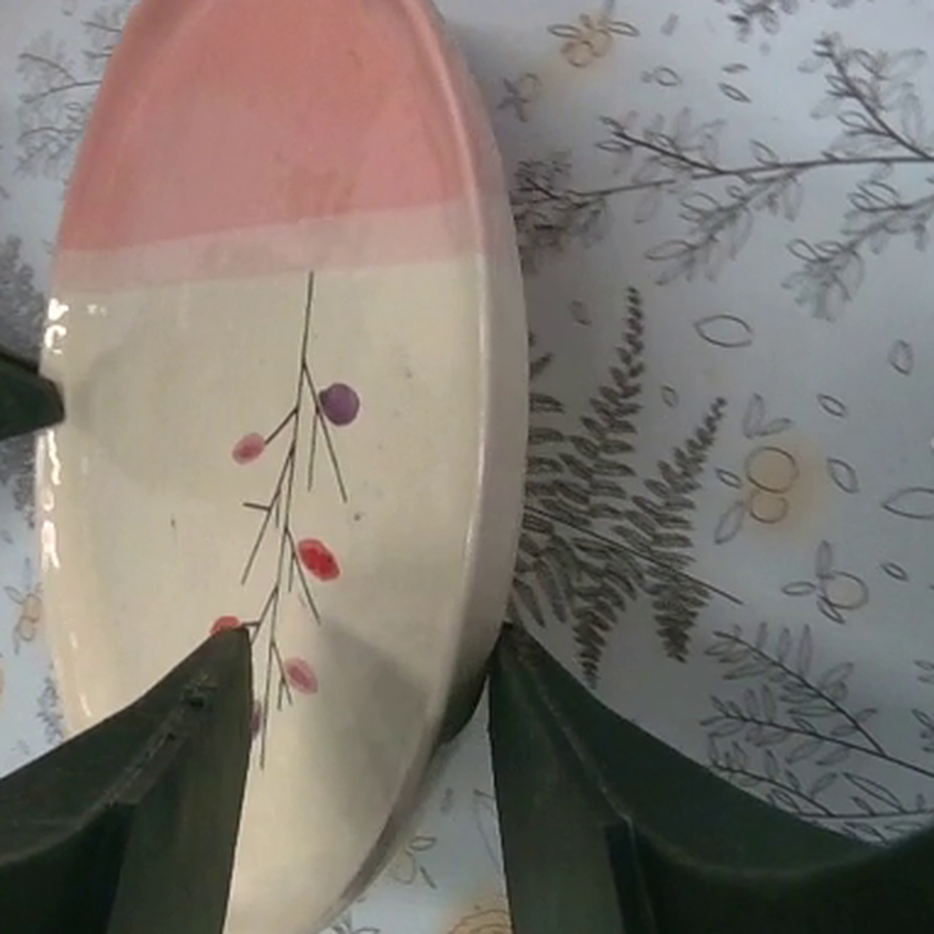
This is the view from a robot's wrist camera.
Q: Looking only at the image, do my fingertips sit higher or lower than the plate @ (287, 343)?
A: lower
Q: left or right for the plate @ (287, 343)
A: left
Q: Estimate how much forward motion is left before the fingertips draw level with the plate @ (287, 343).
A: 0.07 m
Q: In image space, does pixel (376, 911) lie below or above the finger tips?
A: below
